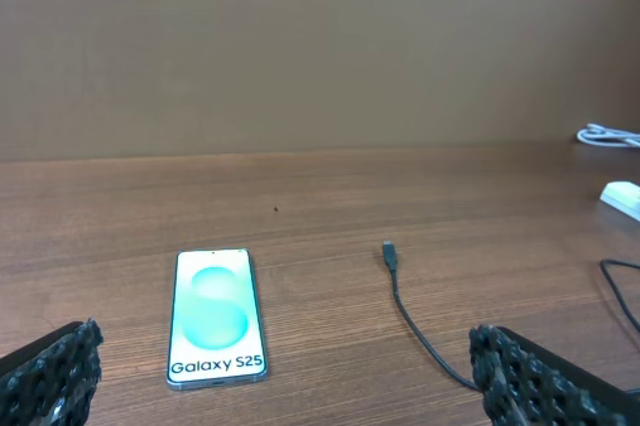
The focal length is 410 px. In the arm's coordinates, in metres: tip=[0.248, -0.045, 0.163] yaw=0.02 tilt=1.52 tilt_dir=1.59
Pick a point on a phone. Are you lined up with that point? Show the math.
Phone: pixel (215, 357)
Going straight down, the gripper lands: below the picture
Error right in the picture ≈ -0.044 m
Error up in the picture ≈ 0.134 m
Picture right, in the arm's axes = (cos(yaw), sin(yaw)) = (cos(0.02), sin(0.02)) = (1.000, 0.020)
Picture up, in the arm's axes = (-sin(yaw), cos(yaw)) = (-0.020, 1.000)
Move = error right × picture right + error up × picture up = -0.044 × (1.000, 0.020) + 0.134 × (-0.020, 1.000) = (-0.047, 0.133) m
New position = tip + move = (0.248, -0.045) + (-0.047, 0.133) = (0.201, 0.088) m
Distance to move = √((-0.047)² + 0.133²) = 0.141 m
Lined up (within 0.02 m)? 0.141 ≥ 0.02, so no
